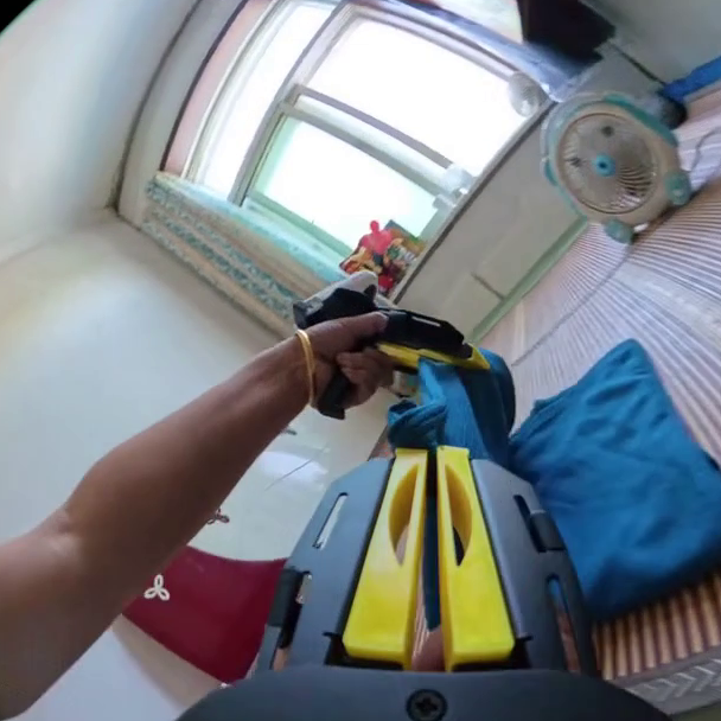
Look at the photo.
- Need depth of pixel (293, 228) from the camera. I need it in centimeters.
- 305.2 centimeters
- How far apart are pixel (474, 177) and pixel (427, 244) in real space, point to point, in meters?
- 0.565 meters
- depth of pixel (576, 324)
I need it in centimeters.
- 72.8 centimeters
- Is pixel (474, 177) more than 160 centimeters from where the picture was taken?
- yes
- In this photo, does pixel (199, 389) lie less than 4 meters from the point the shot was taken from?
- yes
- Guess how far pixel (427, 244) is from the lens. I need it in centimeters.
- 228.7 centimeters
